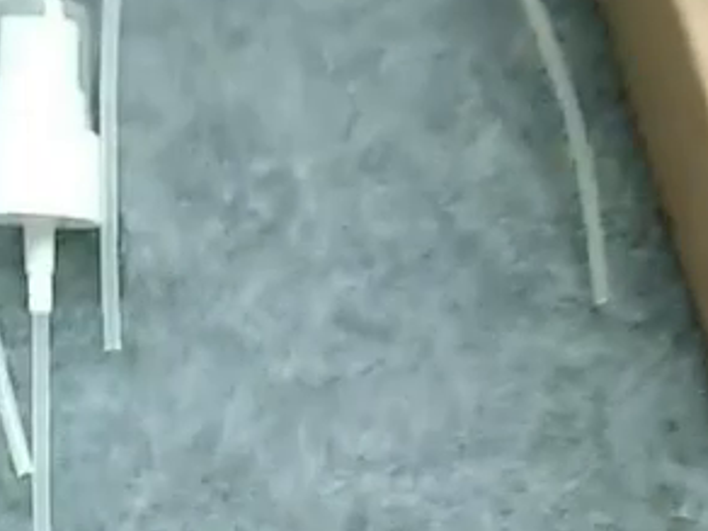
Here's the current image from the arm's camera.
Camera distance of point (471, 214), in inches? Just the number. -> 8.9
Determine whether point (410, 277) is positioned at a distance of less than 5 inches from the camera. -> No
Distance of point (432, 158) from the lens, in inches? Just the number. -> 9.0
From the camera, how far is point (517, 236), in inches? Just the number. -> 8.9
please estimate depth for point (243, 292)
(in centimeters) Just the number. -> 22.3
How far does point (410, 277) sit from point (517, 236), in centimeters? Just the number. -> 2.4
